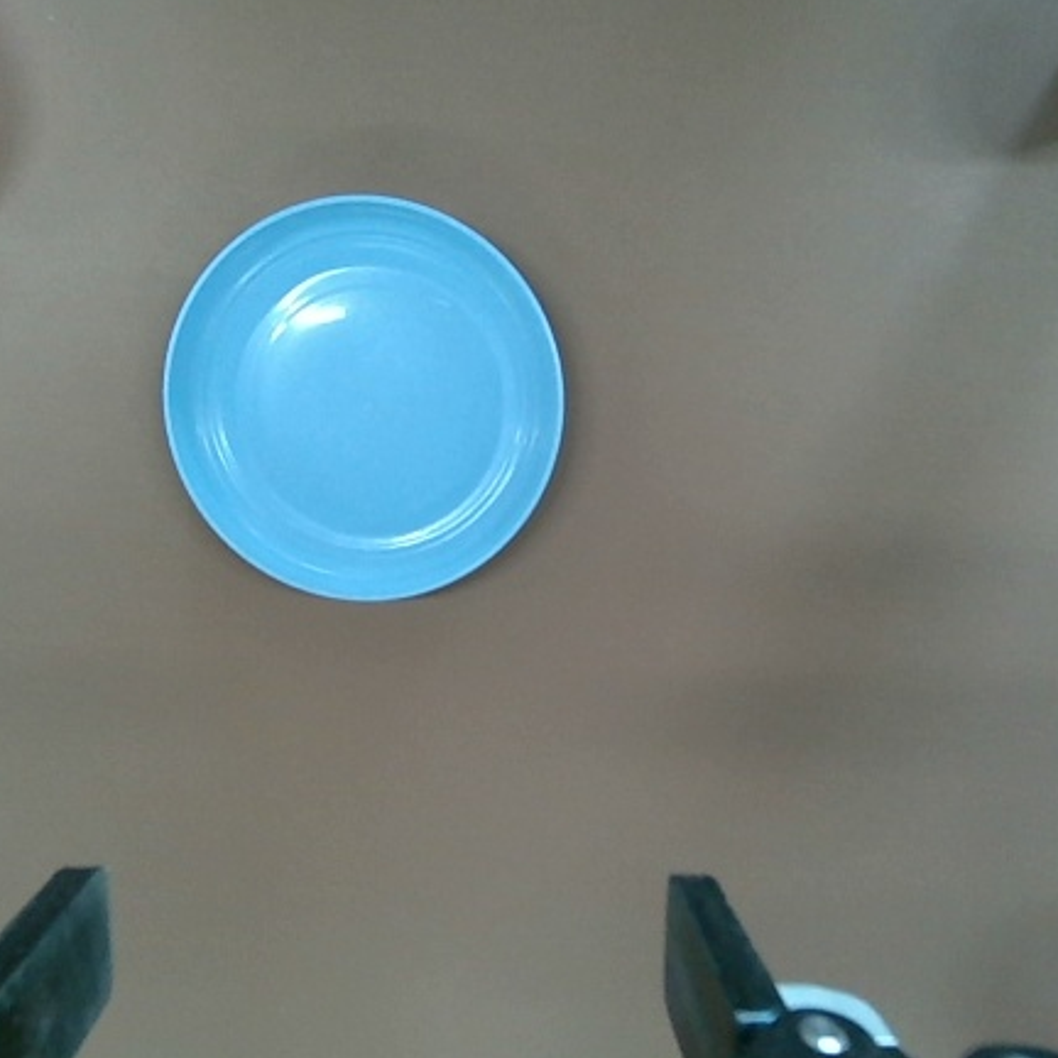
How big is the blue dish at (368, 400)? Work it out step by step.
Real size ≈ 20.1 cm
Edges: (363, 197), (363, 601)
Size in pixels = 601 − 197 = 404 px
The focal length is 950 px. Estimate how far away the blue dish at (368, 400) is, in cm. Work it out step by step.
Distance from the camera = focal length × real size ÷ size in pixels = 950 × 20.1 ÷ 404 = 47.3 cm
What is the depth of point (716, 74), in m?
0.451
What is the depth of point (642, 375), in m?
0.481
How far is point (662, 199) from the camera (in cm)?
46.4
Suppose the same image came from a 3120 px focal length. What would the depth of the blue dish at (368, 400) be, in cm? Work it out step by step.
Distance from the camera = focal length × real size ÷ size in pixels = 3120 × 20.1 ÷ 404 = 155.2 cm
